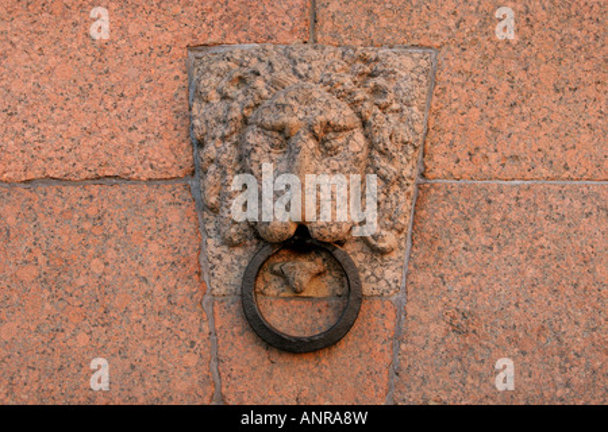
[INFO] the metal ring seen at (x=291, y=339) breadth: 0.20 m
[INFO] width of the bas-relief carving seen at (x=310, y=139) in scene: 0.39 m
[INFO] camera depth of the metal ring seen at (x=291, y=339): 1.35 m
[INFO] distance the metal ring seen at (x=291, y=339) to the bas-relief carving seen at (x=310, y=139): 0.33 m
